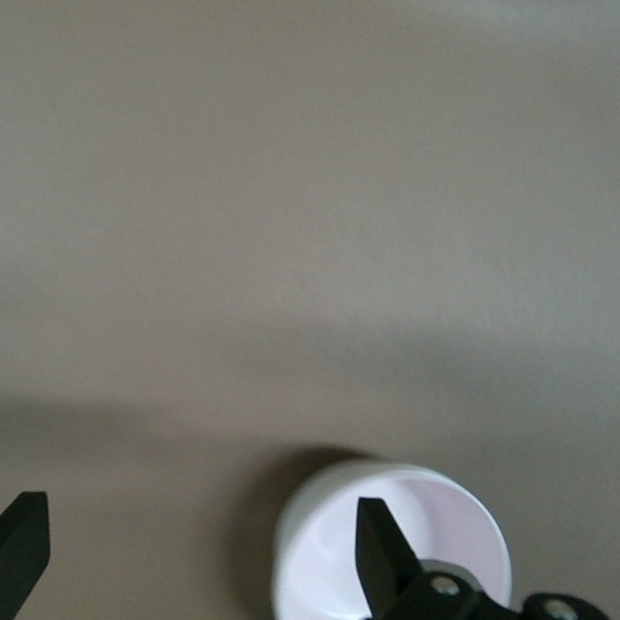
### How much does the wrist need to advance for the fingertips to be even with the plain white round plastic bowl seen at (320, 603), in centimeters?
About 10.5 cm, forward only.

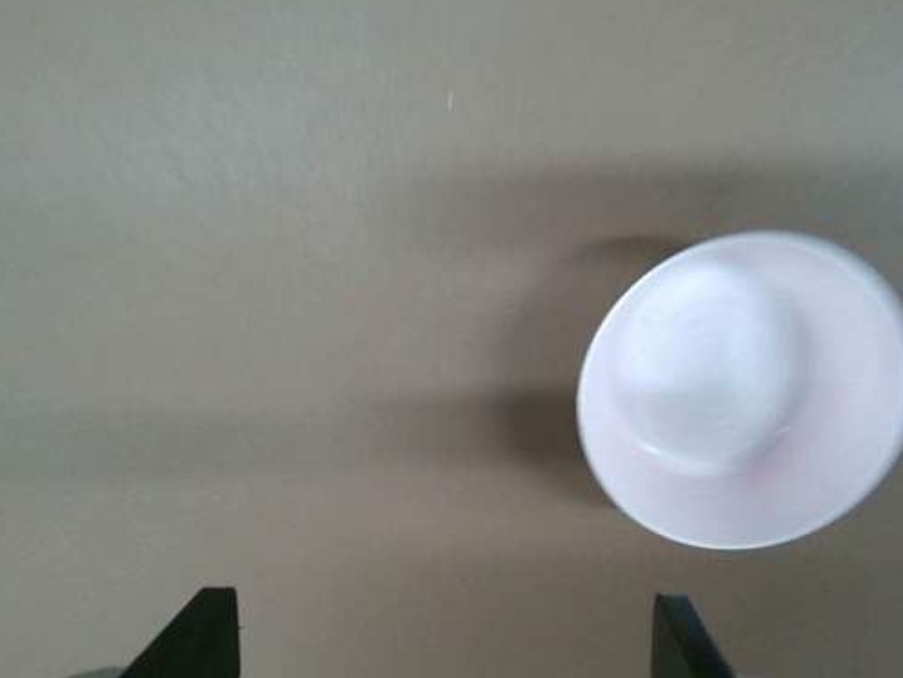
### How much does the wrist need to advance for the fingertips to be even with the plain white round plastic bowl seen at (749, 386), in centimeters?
About 12.9 cm, forward only.

